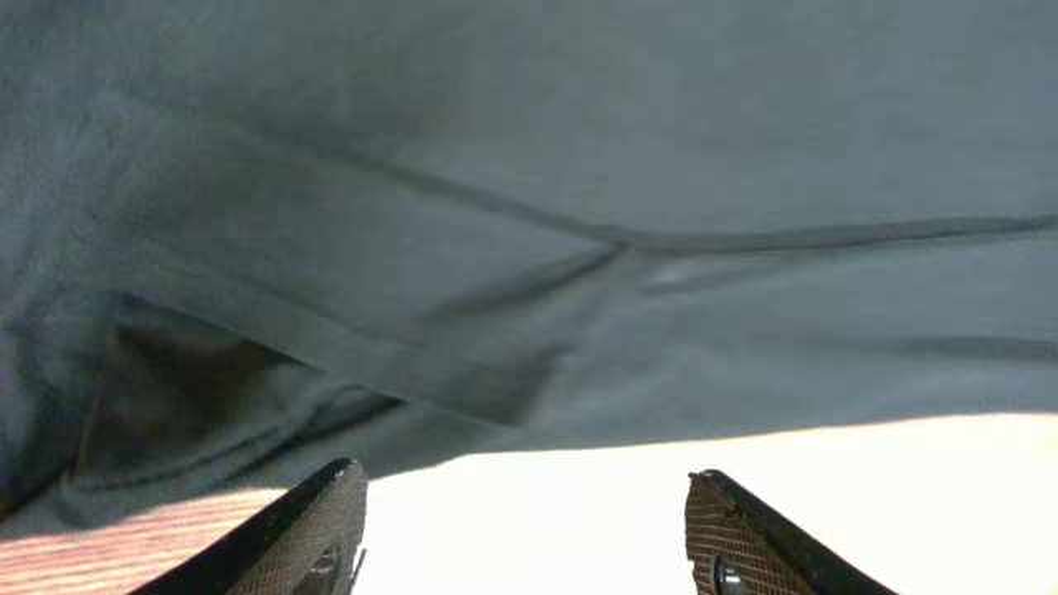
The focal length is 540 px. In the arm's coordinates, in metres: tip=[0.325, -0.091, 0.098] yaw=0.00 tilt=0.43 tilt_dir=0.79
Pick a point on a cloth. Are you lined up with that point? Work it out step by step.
Cloth: pixel (417, 233)
Where the gripper would land: (436, 347)
Offset right in the picture ≈ -0.006 m
Offset up in the picture ≈ 0.041 m
Picture right, in the arm's axes = (cos(yaw), sin(yaw)) = (cos(0.00), sin(0.00)) = (1.000, 0.000)
Picture up, in the arm's axes = (-sin(yaw), cos(yaw)) = (0.000, 1.000)
Move = offset right × picture right + offset up × picture up = -0.006 × (1.000, 0.000) + 0.041 × (0.000, 1.000) = (-0.006, 0.041) m
Target = tip + move = (0.325, -0.091) + (-0.006, 0.041) = (0.319, -0.050) m
Length of the move = √((-0.006)² + 0.041²) = 0.041 m
Lined up (within 0.02 m)? 0.041 ≥ 0.02, so no
